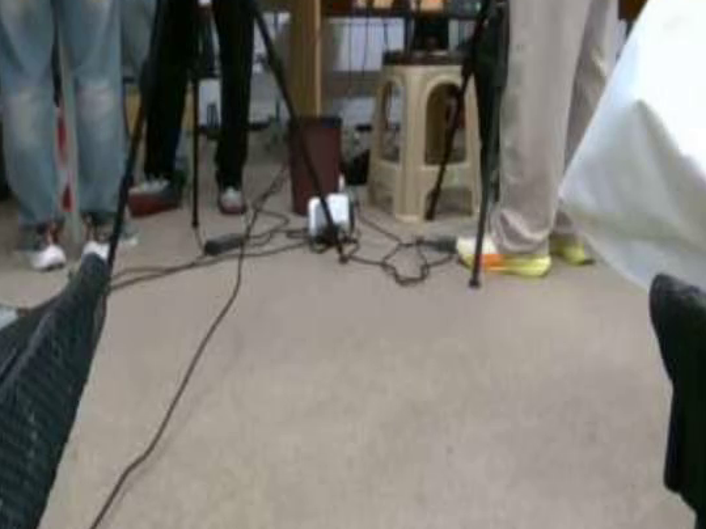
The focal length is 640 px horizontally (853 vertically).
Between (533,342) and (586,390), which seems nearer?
(586,390)

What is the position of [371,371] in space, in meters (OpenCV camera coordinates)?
(0.034, 0.157, 1.231)

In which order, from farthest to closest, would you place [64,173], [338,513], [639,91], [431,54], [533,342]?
1. [431,54]
2. [64,173]
3. [533,342]
4. [338,513]
5. [639,91]

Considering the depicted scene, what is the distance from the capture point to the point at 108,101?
5.551ft

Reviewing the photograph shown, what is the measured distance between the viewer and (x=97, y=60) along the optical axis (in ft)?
5.42

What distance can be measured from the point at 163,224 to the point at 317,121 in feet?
1.88

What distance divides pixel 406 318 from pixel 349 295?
0.19 m

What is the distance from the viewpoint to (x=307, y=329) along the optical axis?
4.559 feet

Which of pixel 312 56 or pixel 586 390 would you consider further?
pixel 312 56

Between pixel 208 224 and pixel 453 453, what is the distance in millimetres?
1308

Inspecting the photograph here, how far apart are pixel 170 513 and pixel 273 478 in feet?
0.50

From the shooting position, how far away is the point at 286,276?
1.69 metres

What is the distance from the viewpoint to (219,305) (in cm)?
150.7

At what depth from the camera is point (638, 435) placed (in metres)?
1.03

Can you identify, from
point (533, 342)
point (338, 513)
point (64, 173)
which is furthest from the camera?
point (64, 173)

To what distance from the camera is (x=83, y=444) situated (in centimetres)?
100.4

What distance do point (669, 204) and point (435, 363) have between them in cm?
87.5

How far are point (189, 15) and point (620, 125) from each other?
183.1 cm

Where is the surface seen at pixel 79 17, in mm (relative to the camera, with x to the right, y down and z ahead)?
(-696, -469, 1608)

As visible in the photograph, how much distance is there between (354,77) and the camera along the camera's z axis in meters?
2.86

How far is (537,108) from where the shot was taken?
1.57m

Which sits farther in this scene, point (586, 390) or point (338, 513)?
point (586, 390)

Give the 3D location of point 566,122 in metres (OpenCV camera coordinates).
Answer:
(0.528, -0.263, 1.607)
